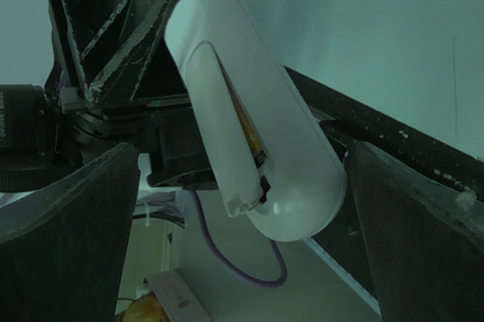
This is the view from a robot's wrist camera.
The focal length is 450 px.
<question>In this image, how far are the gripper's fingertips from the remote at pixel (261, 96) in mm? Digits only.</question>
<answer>20</answer>
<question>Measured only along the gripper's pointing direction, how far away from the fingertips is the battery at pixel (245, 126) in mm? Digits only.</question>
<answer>8</answer>
